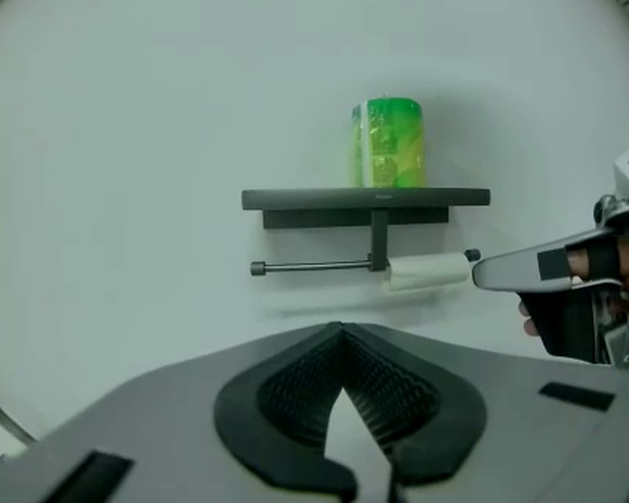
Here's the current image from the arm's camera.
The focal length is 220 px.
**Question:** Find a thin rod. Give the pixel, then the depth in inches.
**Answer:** (313, 267), 9.7 inches

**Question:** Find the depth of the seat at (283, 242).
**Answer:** I can't spot any seat.

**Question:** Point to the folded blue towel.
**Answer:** No folded blue towel in view, so I can't say.

